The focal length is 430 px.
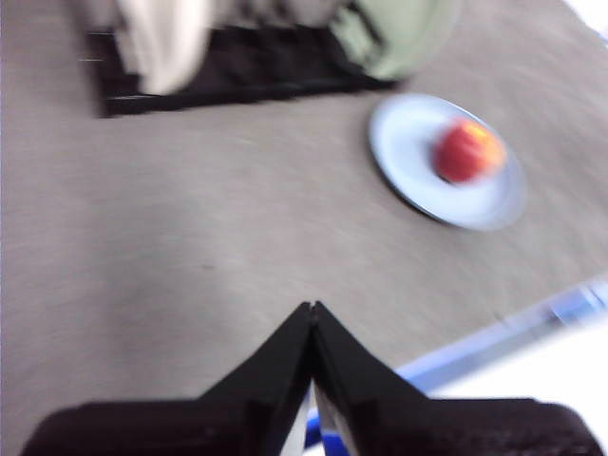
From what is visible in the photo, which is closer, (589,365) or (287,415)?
(287,415)

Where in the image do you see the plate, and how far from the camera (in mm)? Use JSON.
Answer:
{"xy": [410, 152], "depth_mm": 558}

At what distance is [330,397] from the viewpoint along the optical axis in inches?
3.59

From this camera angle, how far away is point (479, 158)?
1.671ft

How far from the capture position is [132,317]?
378 mm

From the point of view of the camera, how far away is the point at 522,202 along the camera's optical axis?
57.0 centimetres

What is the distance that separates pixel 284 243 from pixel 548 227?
13.87 inches

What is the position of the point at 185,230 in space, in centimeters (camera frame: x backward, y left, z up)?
(-42.9, 12.5, -0.2)

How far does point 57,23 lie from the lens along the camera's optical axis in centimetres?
51.6

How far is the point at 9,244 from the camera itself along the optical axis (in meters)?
0.38

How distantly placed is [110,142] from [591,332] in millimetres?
568

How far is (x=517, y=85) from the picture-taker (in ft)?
2.29

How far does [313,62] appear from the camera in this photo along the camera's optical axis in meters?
0.59

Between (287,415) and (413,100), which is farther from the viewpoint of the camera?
(413,100)

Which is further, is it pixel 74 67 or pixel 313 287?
pixel 74 67

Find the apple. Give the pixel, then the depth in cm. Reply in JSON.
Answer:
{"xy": [465, 151], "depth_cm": 51.1}

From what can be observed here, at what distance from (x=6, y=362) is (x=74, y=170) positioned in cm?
18.7

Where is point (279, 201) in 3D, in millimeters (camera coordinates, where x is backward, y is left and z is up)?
(-474, 35, 29)

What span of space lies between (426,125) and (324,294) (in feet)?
0.97
